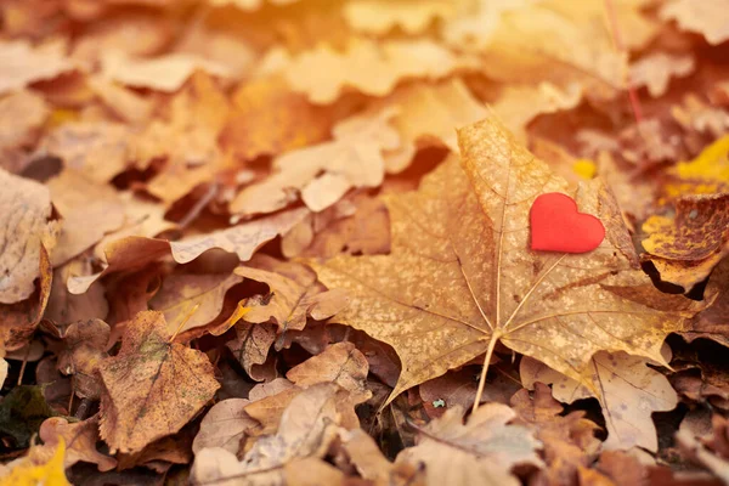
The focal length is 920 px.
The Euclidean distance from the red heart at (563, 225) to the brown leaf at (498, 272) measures 1.1 inches.
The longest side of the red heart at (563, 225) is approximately 1.1 inches.
